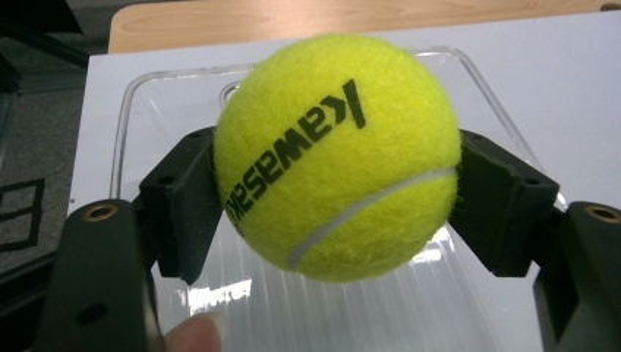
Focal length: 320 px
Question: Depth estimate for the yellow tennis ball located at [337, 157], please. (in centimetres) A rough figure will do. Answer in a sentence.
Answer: The yellow tennis ball located at [337, 157] sits 7 cm from the camera.

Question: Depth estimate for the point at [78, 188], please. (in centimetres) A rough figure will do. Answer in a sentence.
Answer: The point at [78, 188] sits 19 cm from the camera.

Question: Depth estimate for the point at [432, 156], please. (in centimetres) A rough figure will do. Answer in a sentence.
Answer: The point at [432, 156] sits 8 cm from the camera.

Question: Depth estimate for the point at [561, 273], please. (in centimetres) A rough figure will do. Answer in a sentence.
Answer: The point at [561, 273] sits 7 cm from the camera.

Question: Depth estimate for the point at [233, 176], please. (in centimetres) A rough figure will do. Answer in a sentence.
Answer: The point at [233, 176] sits 9 cm from the camera.

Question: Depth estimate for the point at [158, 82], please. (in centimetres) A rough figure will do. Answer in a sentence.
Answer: The point at [158, 82] sits 14 cm from the camera.

